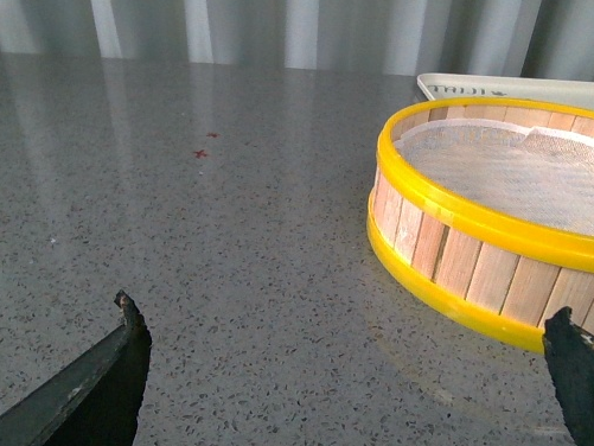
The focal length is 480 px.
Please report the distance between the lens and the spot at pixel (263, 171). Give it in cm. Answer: Its depth is about 40 cm.
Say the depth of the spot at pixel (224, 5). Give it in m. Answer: 0.68 m from the camera.
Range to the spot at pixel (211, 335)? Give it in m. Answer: About 0.23 m from the camera.
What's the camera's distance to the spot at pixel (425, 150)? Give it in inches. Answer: Roughly 14 in.
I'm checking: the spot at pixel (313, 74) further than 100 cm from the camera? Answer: No
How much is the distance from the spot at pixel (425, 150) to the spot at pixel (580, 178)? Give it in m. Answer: approx 0.12 m
